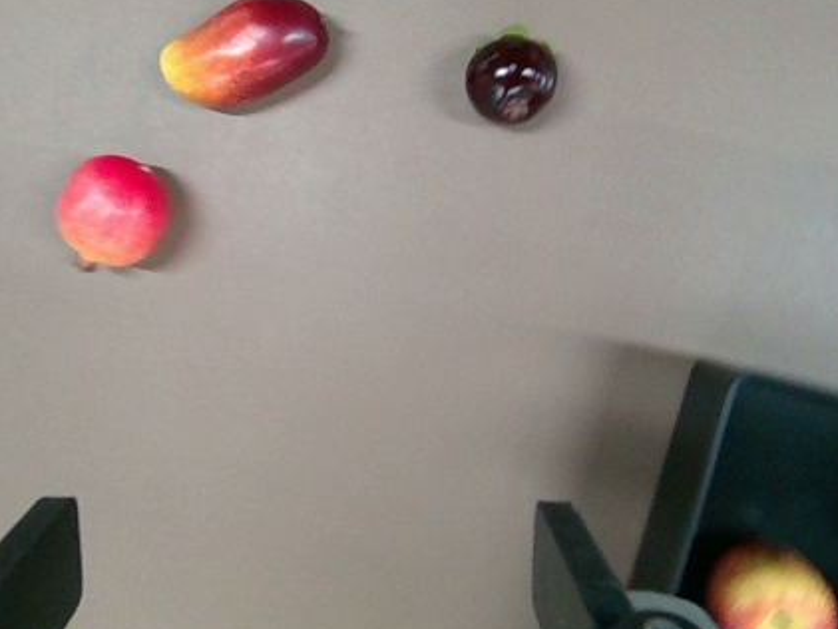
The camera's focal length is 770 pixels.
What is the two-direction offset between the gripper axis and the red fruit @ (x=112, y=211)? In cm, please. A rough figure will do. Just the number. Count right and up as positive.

(-16, +6)

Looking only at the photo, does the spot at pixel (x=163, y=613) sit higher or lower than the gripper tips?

lower

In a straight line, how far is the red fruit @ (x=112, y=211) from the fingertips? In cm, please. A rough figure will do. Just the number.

40

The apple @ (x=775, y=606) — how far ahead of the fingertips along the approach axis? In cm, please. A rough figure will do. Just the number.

30

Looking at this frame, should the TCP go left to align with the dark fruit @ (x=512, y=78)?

no

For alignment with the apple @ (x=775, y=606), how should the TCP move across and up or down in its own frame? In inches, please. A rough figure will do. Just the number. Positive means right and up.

(+11, -7)

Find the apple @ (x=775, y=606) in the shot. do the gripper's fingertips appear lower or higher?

higher

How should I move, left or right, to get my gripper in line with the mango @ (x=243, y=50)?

left

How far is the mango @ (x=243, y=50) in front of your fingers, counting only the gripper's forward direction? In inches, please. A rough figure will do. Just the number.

15

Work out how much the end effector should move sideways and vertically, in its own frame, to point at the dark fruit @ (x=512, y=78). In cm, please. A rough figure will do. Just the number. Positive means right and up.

(+11, +14)

